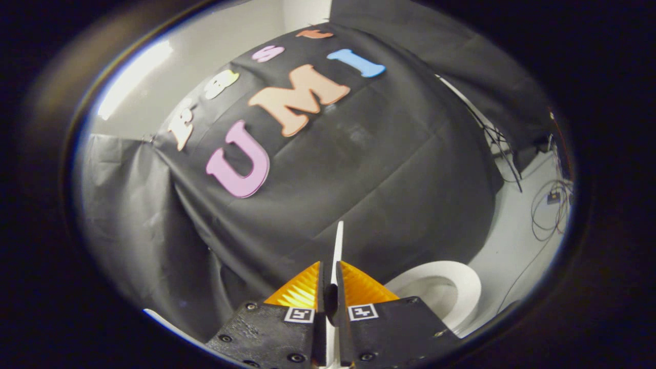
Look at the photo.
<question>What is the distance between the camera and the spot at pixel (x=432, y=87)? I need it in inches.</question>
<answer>19.3</answer>
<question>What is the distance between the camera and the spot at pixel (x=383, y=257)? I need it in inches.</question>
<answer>21.0</answer>
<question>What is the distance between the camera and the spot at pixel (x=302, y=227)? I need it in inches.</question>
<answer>22.7</answer>
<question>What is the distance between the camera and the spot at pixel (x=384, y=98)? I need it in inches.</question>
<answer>20.8</answer>
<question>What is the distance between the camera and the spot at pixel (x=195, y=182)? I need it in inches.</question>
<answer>26.8</answer>
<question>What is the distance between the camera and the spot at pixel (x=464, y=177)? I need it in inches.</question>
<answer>19.0</answer>
